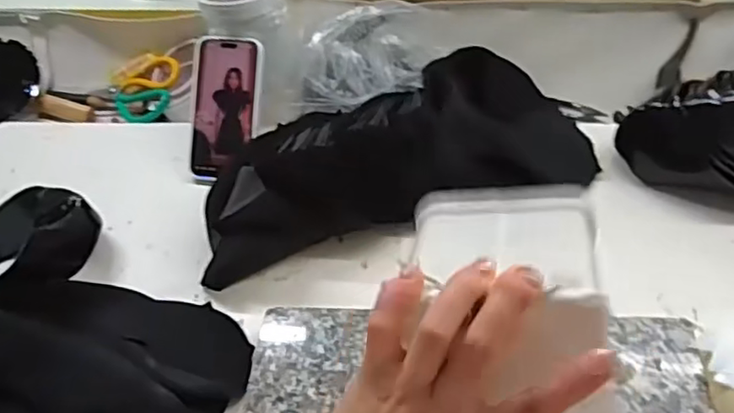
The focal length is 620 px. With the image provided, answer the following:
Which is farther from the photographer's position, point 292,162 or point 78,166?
point 78,166

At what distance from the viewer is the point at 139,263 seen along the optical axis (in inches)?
26.44

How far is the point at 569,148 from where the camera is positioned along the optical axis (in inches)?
27.82

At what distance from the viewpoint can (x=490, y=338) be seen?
0.922 feet

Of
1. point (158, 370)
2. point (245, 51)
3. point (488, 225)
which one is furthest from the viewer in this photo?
point (245, 51)

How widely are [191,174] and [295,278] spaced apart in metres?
0.211

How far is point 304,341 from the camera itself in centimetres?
56.1

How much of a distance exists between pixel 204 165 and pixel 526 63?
0.426 meters

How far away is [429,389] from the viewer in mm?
295

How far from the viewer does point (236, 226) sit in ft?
1.995

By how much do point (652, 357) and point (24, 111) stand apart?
0.862 meters

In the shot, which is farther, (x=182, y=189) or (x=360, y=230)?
(x=182, y=189)

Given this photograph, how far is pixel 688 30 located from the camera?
0.761m

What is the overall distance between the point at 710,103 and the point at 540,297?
18.07 inches

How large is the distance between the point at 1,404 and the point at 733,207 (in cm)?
72.0

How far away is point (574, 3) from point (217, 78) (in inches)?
17.93

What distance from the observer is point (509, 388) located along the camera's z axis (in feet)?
0.928

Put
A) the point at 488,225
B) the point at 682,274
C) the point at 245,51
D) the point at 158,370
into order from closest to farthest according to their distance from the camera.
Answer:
the point at 488,225, the point at 158,370, the point at 682,274, the point at 245,51

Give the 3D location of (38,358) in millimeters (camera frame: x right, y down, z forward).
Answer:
(-287, 133, 553)

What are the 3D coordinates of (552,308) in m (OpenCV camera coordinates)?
(0.086, 0.047, 0.287)

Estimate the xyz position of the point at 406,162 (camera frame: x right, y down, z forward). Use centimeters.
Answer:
(4.1, -4.6, 64.8)

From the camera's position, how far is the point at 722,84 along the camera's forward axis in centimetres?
65.1

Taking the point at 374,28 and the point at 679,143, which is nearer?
the point at 679,143
